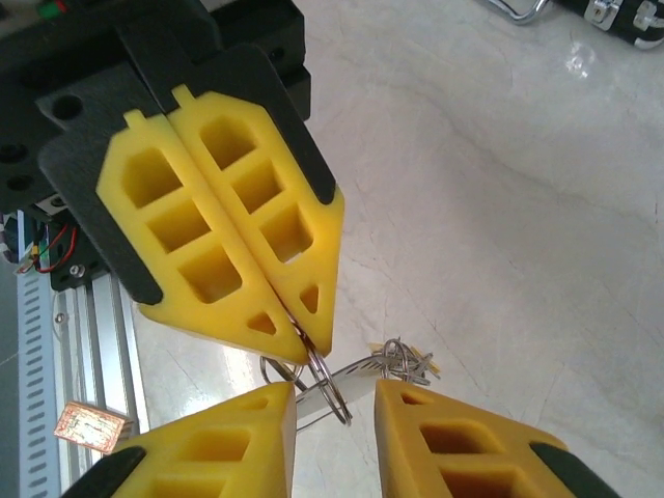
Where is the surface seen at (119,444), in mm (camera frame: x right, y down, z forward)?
(-175, 163, 340)

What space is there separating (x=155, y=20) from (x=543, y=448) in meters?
0.109

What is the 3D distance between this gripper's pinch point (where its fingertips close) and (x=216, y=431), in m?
0.030

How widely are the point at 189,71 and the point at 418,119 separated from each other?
340 millimetres

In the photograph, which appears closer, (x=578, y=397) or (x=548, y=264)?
(x=578, y=397)

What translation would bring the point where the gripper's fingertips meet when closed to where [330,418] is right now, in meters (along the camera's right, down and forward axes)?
(0.001, 0.095, 0.222)

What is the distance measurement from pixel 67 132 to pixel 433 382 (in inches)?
11.38

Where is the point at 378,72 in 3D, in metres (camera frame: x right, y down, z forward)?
(0.053, -0.187, 0.425)

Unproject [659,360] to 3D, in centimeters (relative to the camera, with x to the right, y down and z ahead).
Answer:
(22.8, 7.6, 27.7)

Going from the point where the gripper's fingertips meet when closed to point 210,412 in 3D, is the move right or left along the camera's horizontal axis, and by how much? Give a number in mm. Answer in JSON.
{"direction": "left", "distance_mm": 23}

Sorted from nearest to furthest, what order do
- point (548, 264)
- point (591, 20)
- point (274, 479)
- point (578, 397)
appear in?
point (274, 479) → point (578, 397) → point (548, 264) → point (591, 20)

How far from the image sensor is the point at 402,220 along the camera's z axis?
0.359m

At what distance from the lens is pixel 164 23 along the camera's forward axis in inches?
3.44

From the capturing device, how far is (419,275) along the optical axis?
13.31 inches

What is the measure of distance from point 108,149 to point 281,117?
3.6 cm

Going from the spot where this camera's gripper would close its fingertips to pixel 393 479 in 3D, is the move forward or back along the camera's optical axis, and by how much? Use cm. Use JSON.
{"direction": "back", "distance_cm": 2.5}

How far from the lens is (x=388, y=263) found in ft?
1.143

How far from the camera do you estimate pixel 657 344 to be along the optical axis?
281mm

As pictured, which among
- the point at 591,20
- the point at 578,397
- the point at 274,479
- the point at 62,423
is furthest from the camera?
the point at 591,20

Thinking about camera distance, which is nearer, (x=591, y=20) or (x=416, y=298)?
(x=416, y=298)

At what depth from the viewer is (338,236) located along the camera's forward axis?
93 mm

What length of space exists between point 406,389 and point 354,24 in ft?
1.541

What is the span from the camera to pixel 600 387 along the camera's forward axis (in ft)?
0.918

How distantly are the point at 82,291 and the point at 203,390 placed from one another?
0.583ft

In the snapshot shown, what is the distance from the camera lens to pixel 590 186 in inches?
13.02

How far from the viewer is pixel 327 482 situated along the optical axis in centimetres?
29.9

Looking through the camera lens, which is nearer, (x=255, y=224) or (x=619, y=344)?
(x=255, y=224)
